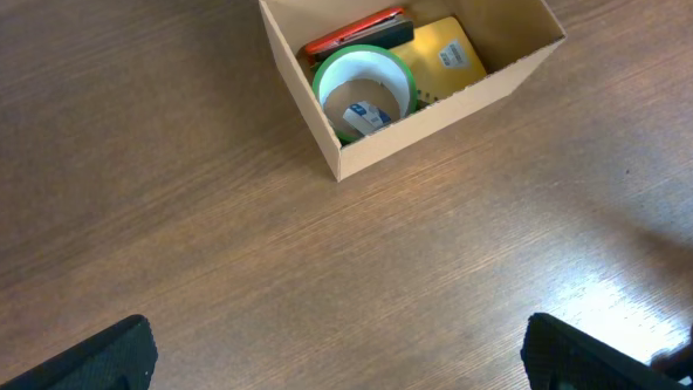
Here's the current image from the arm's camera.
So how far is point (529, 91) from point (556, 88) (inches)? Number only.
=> 1.1
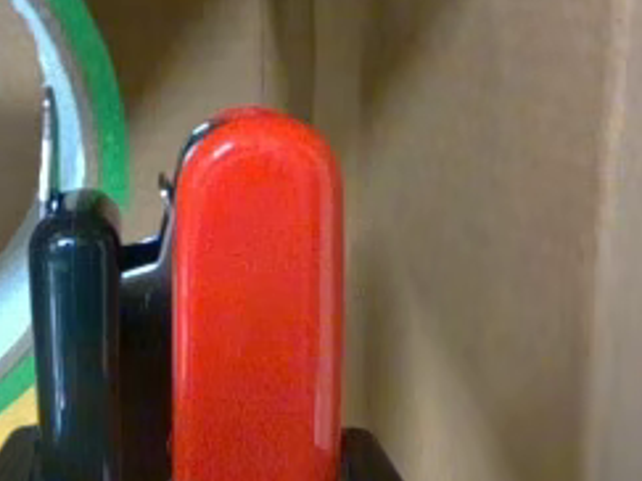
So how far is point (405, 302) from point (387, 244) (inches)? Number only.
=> 0.4
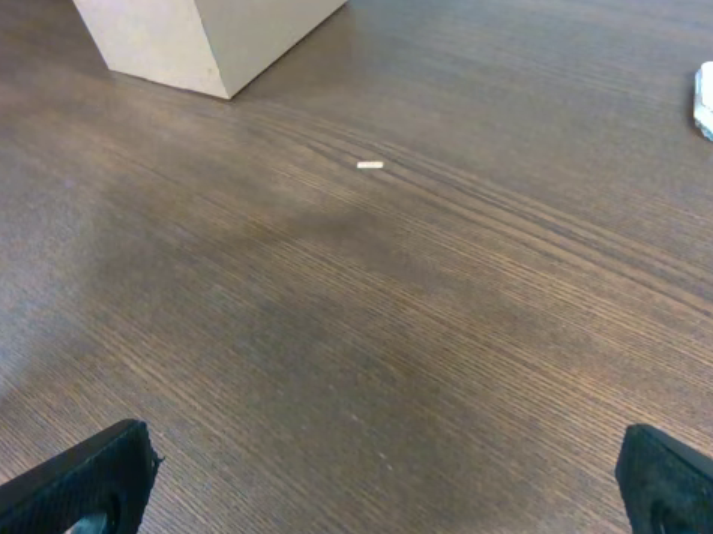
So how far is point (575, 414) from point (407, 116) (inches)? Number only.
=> 9.3
